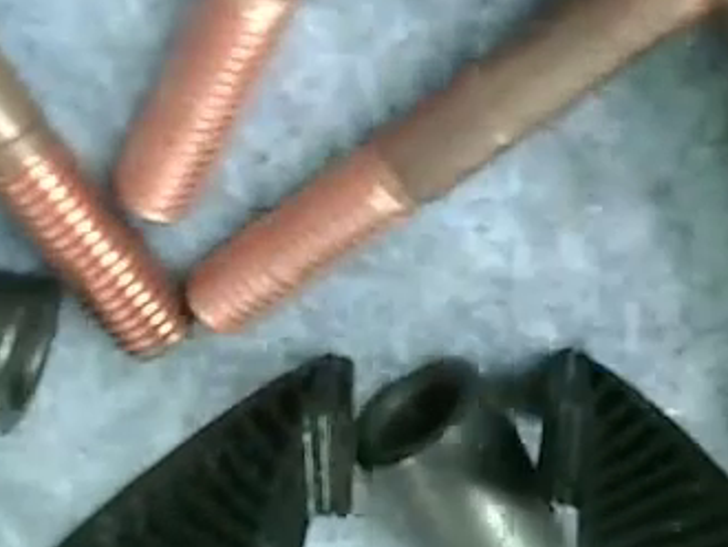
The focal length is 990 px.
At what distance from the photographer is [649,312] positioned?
11.7cm

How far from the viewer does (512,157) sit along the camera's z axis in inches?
4.31

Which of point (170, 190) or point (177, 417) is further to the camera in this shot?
point (177, 417)

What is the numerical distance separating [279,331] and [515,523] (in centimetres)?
3.6

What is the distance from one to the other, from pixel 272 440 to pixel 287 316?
19mm

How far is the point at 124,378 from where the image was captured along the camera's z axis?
4.99 inches

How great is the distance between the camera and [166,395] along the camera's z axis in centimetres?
12.8

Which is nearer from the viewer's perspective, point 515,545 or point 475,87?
point 475,87

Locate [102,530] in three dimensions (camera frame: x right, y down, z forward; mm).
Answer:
(-24, 23, 95)

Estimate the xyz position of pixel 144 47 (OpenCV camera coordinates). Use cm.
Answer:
(-2.4, -2.4, 10.7)

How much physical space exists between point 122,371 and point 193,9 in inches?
1.84

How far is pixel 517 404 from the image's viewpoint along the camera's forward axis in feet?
0.407

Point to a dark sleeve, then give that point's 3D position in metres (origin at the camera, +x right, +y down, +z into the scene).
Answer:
(475, 539), at (0.013, 0.031, 0.119)

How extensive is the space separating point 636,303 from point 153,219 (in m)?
0.056

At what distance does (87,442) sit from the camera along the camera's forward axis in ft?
0.431

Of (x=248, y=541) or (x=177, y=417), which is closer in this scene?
(x=248, y=541)

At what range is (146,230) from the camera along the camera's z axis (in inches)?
4.61

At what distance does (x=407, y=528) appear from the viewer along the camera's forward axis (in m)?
0.124
